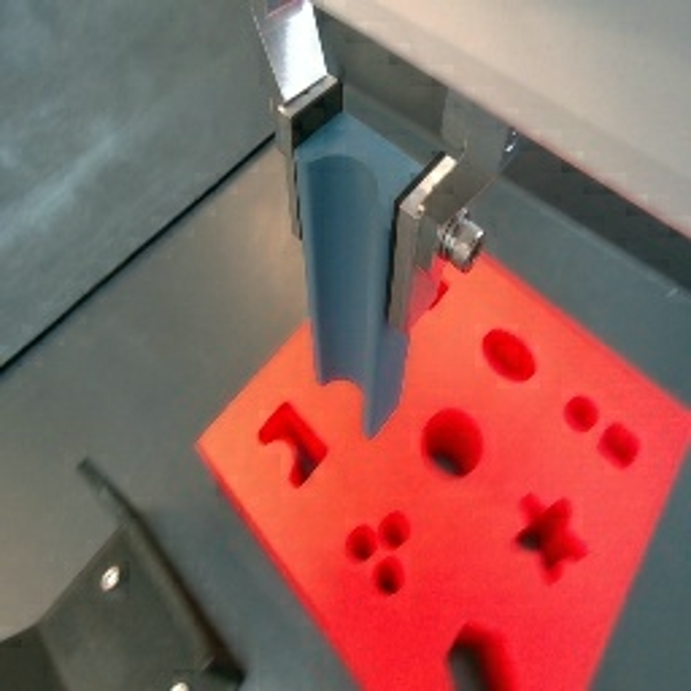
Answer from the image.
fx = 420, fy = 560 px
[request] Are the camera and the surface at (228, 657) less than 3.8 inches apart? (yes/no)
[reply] No.
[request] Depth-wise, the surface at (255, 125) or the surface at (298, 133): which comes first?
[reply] The surface at (298, 133).
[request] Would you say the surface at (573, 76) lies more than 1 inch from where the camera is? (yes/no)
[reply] Yes.
